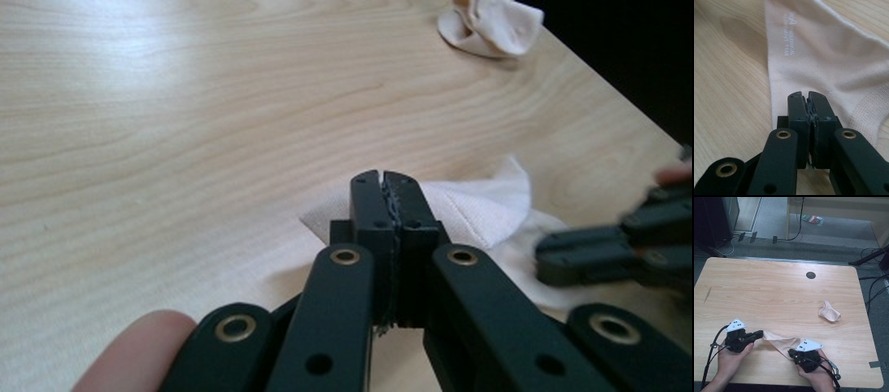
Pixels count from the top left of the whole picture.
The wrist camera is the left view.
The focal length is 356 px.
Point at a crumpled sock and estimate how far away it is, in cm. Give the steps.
Location: (490, 25)
Edge pixels: (438, 29), (539, 29)
Size in the image = 539 - 438 = 101 px
Real size ≈ 9.2 cm
Depth = focal length × real size / size in the image = 356 × 9.2 / 101 = 32.4 cm
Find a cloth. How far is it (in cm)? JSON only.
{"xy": [481, 210], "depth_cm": 17.6}
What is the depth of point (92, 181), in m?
0.136
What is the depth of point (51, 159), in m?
0.136
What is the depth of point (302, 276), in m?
0.147
